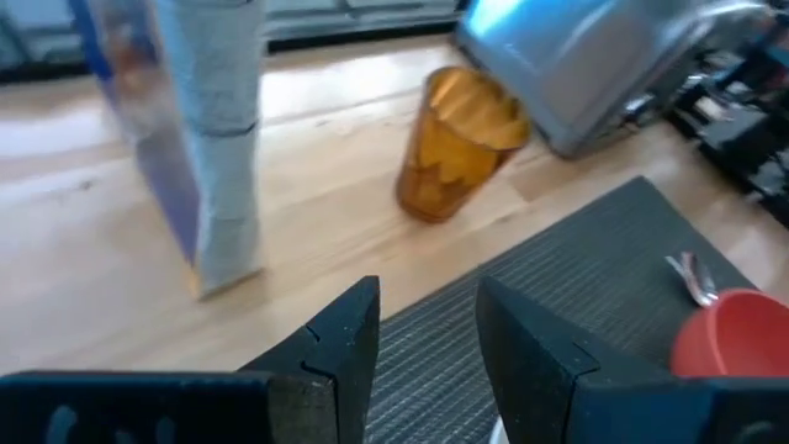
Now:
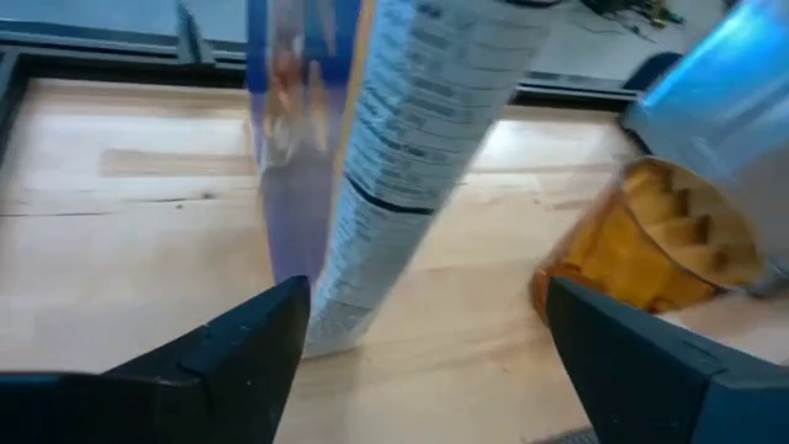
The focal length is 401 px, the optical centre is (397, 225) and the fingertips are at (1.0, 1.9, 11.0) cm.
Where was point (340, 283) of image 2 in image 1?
[212, 199]
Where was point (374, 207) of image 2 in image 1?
[208, 138]
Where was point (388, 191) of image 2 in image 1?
[212, 123]
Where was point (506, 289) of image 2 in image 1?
[376, 198]
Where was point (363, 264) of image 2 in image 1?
[220, 177]
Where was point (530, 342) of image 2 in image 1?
[403, 234]
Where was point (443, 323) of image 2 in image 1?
[329, 237]
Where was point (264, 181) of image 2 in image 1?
[138, 157]
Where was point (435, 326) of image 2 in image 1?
[324, 240]
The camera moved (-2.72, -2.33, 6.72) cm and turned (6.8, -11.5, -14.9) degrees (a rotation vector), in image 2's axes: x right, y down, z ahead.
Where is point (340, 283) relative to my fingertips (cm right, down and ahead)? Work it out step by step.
Match in image 1: (212, 199)
Lens distortion: small
Without the rotation = (212, 199) rotated by (-6.8, 11.5, 14.9) degrees = (308, 213)
Disparity in y = 213 - 283 = -70 px
Pixels from centre = 213 - 225 = -12 px
Depth = (focal length * move down - pixels from centre * move ahead) / disparity = (401 * (-2.33) - (-12) * 6.72) / (-70) = (-934.33 - (-80.64)) / (-70) = -853.69 / (-70) = 12.2 cm
Right of the camera = (x - centre x) * depth / focal length = (340 - 397) * 12.2 / 401 = -1.7 cm
Down from the camera = (y - centre y) * depth / focal length = (283 - 225) * 12.2 / 401 = 1.8 cm
From the fingertips = (right, down, depth) - fingertips = (-1.7, 1.8, 12.2) - (1.0, 1.9, 11.0) = (-2.7, -0.1, 1.2) cm
Between the fingers? maybe
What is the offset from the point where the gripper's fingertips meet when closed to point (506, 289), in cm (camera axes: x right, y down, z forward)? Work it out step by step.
Match in image 1: (376, 198)
Lens distortion: small
Without the rotation = (376, 198) rotated by (-6.8, 11.5, 14.9) degrees = (458, 251)
Disparity in x = 458 - 506 = -48 px
Pixels from centre = 458 - 397 = 61 px
Depth = (focal length * move right - pixels from centre * move ahead) / disparity = (401 * (-2.72) - 61 * 6.72) / (-48) = (-1090.72 - 409.92) / (-48) = -1500.64 / (-48) = 31.3 cm
Right of the camera = (x - centre x) * depth / focal length = (506 - 397) * 31.3 / 401 = 8.5 cm
Down from the camera = (y - centre y) * depth / focal length = (289 - 225) * 31.3 / 401 = 5.0 cm
From the fingertips = (right, down, depth) - fingertips = (8.5, 5.0, 31.3) - (1.0, 1.9, 11.0) = (7.5, 3.1, 20.3) cm
Between the fingers? no
